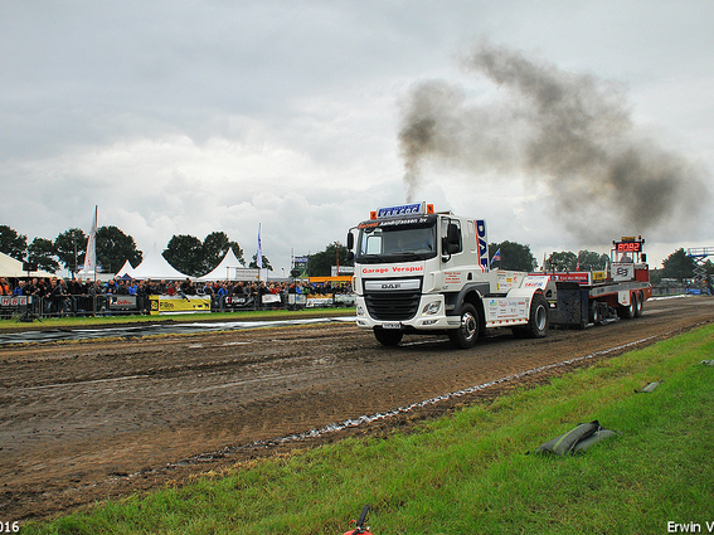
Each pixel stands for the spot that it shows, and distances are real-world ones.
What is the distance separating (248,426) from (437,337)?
10591 millimetres

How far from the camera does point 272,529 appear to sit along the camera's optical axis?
305 centimetres

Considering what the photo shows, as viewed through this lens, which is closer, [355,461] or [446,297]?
[355,461]

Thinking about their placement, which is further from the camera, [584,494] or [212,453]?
[212,453]

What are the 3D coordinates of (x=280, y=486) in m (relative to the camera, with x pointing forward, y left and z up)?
(3.75, 0.57, -1.64)

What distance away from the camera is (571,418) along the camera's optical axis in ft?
17.5

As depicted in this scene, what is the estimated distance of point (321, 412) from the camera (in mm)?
6096

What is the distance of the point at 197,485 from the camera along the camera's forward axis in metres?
3.75

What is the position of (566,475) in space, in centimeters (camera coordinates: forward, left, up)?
(371, -152, -151)

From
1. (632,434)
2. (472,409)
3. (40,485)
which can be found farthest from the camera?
(472,409)

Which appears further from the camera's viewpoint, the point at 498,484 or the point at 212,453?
the point at 212,453

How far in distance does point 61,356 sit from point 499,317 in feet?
33.9

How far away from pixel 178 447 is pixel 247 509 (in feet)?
5.49

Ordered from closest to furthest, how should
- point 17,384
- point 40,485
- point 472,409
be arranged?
point 40,485
point 472,409
point 17,384

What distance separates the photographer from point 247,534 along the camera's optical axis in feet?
9.78

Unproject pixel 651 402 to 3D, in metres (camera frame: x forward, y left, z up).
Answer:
(5.56, -3.20, -1.47)

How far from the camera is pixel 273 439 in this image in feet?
16.3

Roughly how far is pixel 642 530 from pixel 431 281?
27.8 feet

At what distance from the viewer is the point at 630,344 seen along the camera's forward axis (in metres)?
12.8

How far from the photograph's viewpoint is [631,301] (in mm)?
21819

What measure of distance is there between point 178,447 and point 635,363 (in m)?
8.03

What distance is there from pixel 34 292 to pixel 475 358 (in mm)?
19944

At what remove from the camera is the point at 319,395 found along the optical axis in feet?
22.8
